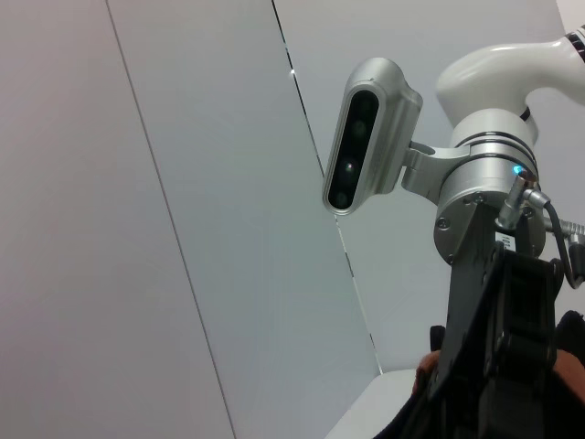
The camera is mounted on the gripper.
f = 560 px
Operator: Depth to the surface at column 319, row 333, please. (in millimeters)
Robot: The surface at column 319, row 333 sits about 807 mm away.
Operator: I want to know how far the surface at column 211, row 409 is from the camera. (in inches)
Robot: I'd say 22.8 in.
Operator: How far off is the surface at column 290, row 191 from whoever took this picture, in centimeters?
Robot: The depth is 83.5 cm.
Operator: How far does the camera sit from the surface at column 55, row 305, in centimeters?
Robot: Looks like 45.4 cm.
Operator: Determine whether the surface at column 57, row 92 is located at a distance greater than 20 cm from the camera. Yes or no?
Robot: Yes.
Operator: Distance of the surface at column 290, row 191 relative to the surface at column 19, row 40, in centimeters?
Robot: Close to 43.5 cm.
